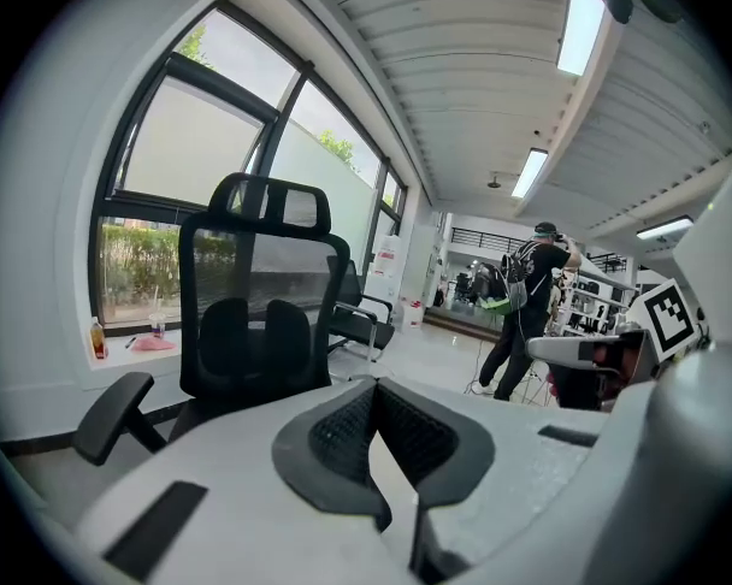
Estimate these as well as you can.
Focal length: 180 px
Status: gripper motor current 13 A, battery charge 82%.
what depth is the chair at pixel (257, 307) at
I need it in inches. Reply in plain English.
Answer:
The depth is 19.3 inches.
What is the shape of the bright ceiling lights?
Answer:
The ceiling lights are long and rectangular.
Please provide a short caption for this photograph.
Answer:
Gripper view of a bright workspace
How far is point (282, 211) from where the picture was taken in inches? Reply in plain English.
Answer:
Around 19.7 inches.
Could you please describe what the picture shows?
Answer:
The picture shows a wide-angle view past a pale gripper with dark pads into a bright indoor space, with an office seat beside large windows and a person wearing a backpack standing further back.
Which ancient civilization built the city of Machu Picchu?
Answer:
The Inca civilization
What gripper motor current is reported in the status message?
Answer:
13 A
